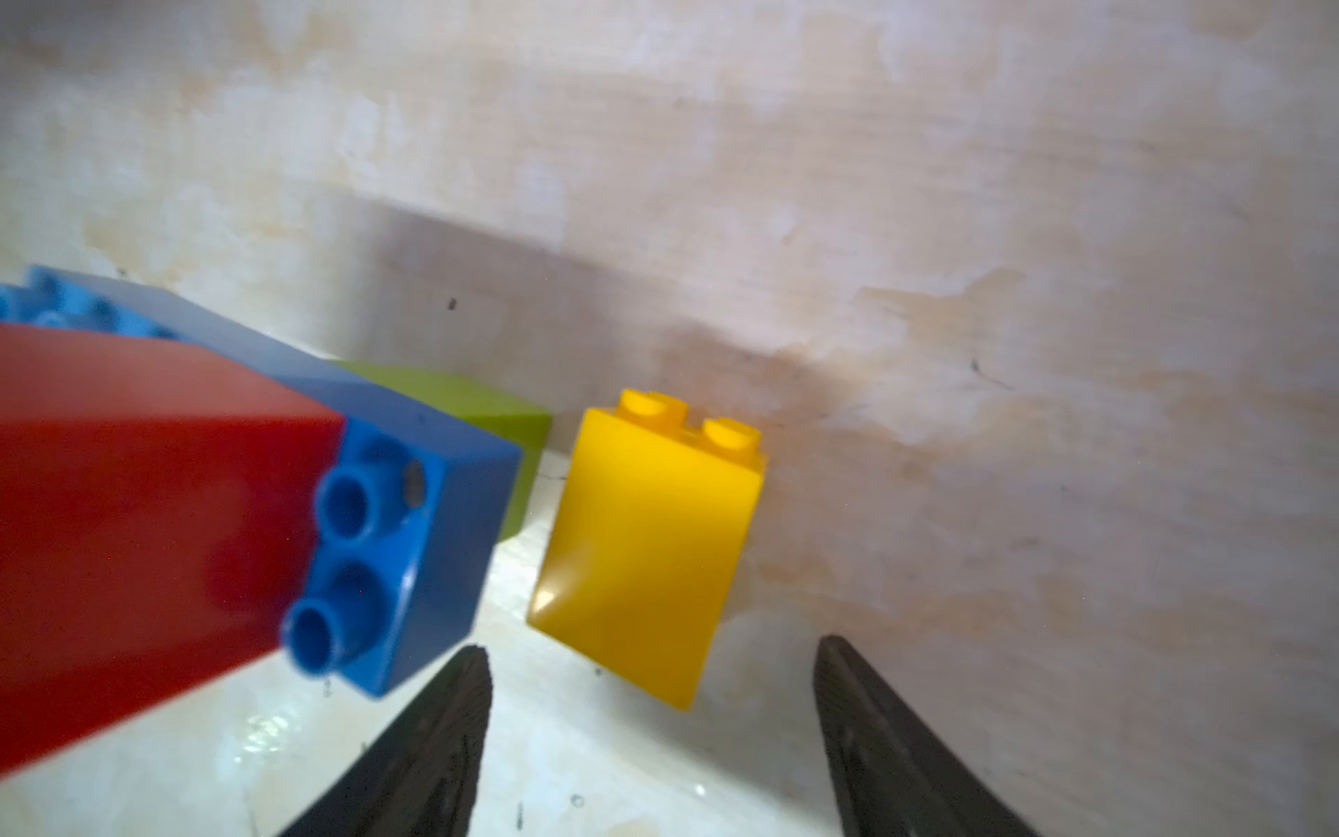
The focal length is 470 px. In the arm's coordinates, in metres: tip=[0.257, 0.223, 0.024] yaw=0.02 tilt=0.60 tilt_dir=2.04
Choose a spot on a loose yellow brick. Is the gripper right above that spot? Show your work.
Loose yellow brick: at (646, 552)
Spot straight below the gripper: (673, 640)
Offset right in the image: about 0.004 m
Offset up in the image: about 0.026 m
Image right, in the arm's axes = (cos(yaw), sin(yaw)) = (cos(0.02), sin(0.02)) = (1.000, 0.020)
Image up, in the arm's axes = (-sin(yaw), cos(yaw)) = (-0.020, 1.000)
Move = offset right * image right + offset up * image up = 0.004 * (1.000, 0.020) + 0.026 * (-0.020, 1.000) = (0.003, 0.026) m
Target = tip + move = (0.257, 0.223) + (0.003, 0.026) = (0.260, 0.249) m
Distance to move = sqrt(0.003^2 + 0.026^2) = 0.026 m
Lined up (within 0.02 m)? 0.026 >= 0.02, so no
